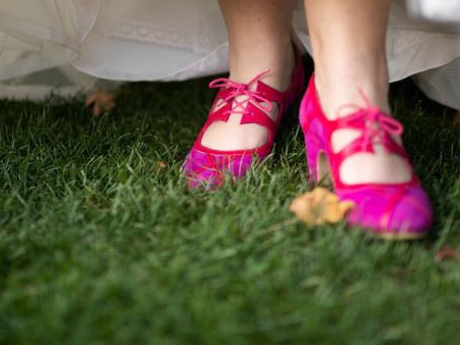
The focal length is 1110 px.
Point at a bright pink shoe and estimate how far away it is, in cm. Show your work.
Location: (365, 196)
Opposite edges: (306, 92), (418, 237)
Span in pixels = √((418 − 306)² + (237 − 92)²) = 183 px
True span ≈ 17.4 cm
Distance = focal length × true span / span in pixels = 1110 × 17.4 / 183 = 105.5 cm
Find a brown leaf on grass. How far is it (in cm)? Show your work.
Location: (319, 207)
Opposite edges: (290, 206), (352, 207)
Span in pixels = √((352 − 290)² + (207 − 206)²) = 62 px
True span ≈ 6.0 cm
Distance = focal length × true span / span in pixels = 1110 × 6.0 / 62 = 107.4 cm
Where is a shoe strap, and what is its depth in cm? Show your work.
Location: (247, 104)
Opposite edges: (215, 98), (282, 105)
Span in pixels = √((282 − 215)² + (105 − 98)²) = 67 px
True span ≈ 7.5 cm
Distance = focal length × true span / span in pixels = 1110 × 7.5 / 67 = 124.3 cm
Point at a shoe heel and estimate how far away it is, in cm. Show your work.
Location: (312, 156)
Opposite edges: (310, 132), (313, 185)
Span in pixels = √((313 − 310)² + (185 − 132)²) = 53 px
True span ≈ 5.6 cm
Distance = focal length × true span / span in pixels = 1110 × 5.6 / 53 = 117.3 cm
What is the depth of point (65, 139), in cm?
134.4
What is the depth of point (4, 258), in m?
1.019
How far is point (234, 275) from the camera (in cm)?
98.2
